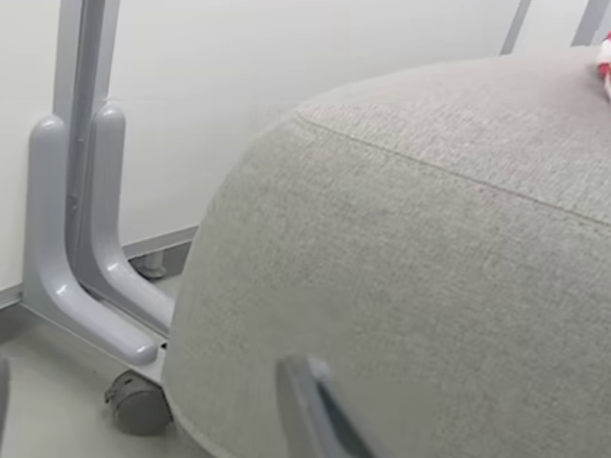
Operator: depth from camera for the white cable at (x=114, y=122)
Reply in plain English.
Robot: I can't answer that: there isn't a white cable in the photo.
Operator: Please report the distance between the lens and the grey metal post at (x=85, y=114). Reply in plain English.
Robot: 0.655 m, roughly.
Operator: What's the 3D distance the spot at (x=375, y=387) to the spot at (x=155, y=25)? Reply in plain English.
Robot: Estimated: 0.453 m.
